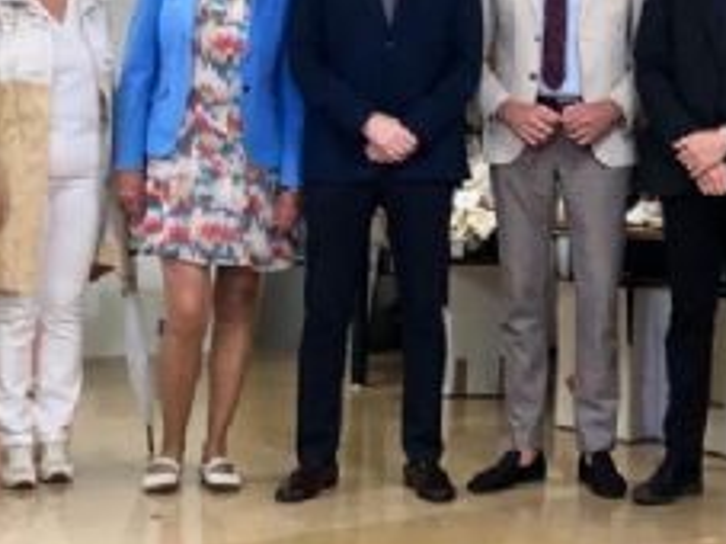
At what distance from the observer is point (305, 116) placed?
412 cm

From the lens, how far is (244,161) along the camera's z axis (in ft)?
13.5

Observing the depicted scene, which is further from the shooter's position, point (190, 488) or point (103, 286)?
point (103, 286)

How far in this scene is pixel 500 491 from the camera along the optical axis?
4.24 m

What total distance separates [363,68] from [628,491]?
1.27 m

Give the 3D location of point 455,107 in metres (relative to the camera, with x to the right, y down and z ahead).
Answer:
(0.22, -0.40, 3.98)

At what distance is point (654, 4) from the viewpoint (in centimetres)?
395

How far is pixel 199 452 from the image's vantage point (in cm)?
491

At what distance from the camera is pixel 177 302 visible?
164 inches

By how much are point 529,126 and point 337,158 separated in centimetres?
47

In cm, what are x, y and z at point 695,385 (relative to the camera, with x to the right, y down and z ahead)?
(82, 29, 406)

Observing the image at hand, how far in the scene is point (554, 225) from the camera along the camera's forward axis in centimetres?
424

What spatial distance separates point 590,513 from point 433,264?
2.35ft

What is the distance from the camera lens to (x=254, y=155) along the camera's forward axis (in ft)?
13.5

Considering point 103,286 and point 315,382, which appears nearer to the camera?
point 315,382

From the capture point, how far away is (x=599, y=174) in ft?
13.1

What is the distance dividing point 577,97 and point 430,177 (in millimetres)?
414

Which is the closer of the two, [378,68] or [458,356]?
[378,68]

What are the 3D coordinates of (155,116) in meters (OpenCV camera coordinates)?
(-0.50, -0.38, 4.11)

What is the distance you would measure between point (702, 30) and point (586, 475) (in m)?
1.16

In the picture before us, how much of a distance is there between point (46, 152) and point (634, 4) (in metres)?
1.49
